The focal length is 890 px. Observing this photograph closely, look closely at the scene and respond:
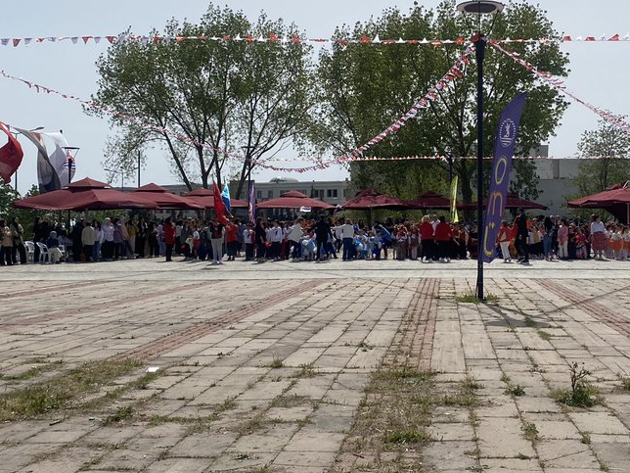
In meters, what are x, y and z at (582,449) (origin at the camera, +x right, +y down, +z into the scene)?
(1.51, 1.20, 4.99)

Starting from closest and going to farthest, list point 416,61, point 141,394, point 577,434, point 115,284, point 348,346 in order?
1. point 577,434
2. point 141,394
3. point 348,346
4. point 115,284
5. point 416,61

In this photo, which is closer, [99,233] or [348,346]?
[348,346]

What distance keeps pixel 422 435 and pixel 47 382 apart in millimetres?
3419

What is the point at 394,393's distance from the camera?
663 cm

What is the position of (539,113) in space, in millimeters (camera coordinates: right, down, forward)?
(11253, -6179, 43755)

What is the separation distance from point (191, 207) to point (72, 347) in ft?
82.7

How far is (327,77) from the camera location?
48869mm

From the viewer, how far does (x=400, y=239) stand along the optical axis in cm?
3195

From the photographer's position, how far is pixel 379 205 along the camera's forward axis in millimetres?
33563

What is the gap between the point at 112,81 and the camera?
46173mm

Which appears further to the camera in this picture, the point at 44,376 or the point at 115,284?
the point at 115,284

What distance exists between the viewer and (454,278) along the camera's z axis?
65.3 feet

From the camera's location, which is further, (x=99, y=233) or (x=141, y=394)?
(x=99, y=233)

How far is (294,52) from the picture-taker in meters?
46.0

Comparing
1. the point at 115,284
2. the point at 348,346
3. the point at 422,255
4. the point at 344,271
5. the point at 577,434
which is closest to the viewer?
the point at 577,434

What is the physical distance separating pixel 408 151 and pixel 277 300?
31409 millimetres

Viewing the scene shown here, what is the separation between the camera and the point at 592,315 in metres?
11.8

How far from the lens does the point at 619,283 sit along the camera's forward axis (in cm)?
1784

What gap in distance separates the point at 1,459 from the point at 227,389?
205 centimetres

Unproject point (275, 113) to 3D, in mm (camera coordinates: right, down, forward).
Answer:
(-2034, -6428, 46803)

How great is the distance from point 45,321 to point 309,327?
3.51 m

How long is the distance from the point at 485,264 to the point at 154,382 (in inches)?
791
